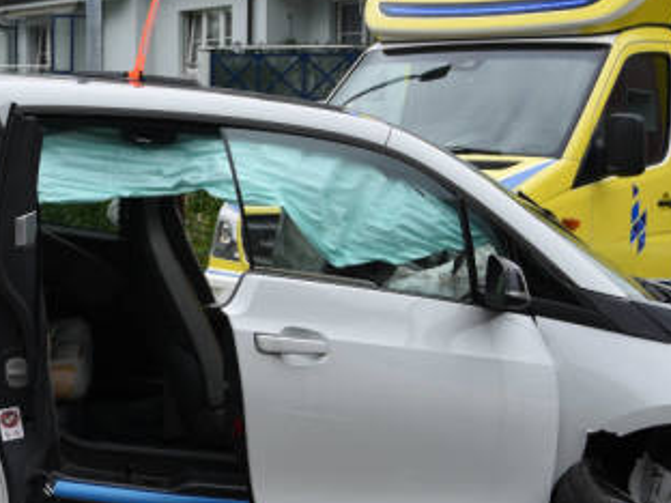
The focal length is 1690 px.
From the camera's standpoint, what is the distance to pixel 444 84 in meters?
10.8

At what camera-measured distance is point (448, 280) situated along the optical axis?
6.03m

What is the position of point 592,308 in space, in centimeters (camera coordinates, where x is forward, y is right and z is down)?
(615, 92, 21)

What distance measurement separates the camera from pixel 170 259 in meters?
6.33

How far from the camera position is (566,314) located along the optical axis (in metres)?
6.11

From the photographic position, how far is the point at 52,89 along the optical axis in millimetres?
5947

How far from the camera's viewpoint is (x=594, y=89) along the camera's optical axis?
1031cm

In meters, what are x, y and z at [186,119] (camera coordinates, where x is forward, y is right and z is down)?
(5.94, -0.53, -0.46)

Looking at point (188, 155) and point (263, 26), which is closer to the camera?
point (188, 155)

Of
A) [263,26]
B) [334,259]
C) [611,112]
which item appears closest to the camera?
[334,259]

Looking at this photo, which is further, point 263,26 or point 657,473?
point 263,26

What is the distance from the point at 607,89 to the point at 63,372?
509 cm

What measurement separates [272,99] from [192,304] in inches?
32.0

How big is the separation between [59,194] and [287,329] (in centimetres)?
94

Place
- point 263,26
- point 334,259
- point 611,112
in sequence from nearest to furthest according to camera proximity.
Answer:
point 334,259 → point 611,112 → point 263,26

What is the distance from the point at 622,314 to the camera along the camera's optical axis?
6.19 meters

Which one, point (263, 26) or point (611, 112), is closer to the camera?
point (611, 112)

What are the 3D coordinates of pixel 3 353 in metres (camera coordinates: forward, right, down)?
(5.18, -1.03, 0.32)

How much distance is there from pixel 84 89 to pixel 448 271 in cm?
144

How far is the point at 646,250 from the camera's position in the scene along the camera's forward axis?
34.6ft

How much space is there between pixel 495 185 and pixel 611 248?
401 centimetres

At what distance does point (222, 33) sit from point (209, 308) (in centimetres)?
2401

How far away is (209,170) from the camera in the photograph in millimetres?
5912
